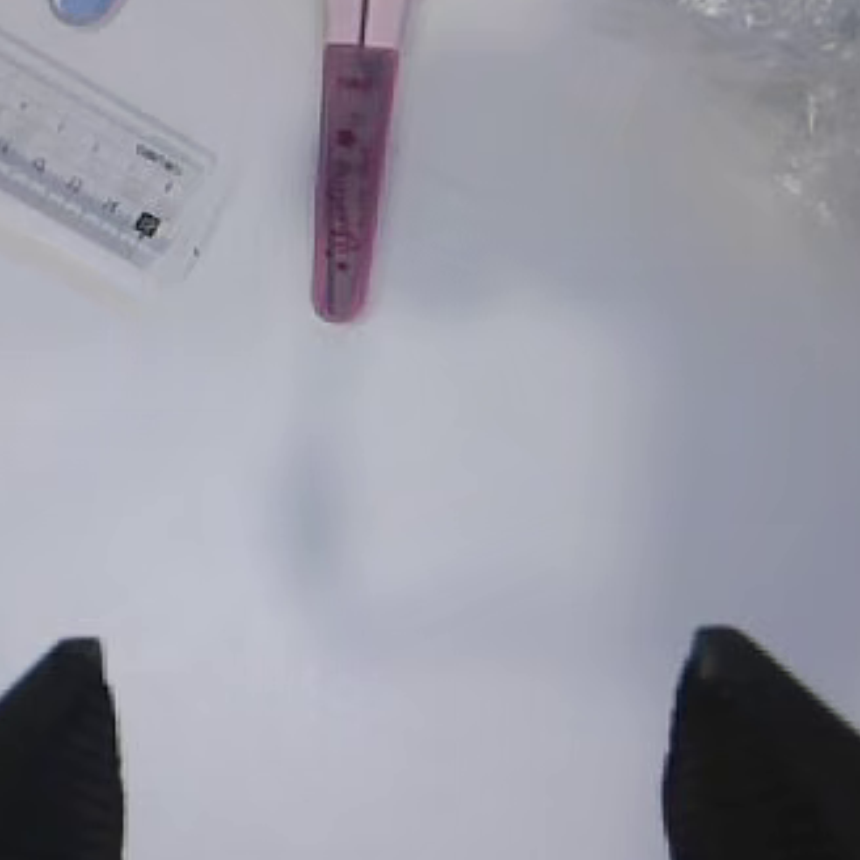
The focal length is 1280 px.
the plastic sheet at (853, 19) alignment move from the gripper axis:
right by 12.1 cm, up by 2.6 cm
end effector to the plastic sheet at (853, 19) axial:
23.1 cm
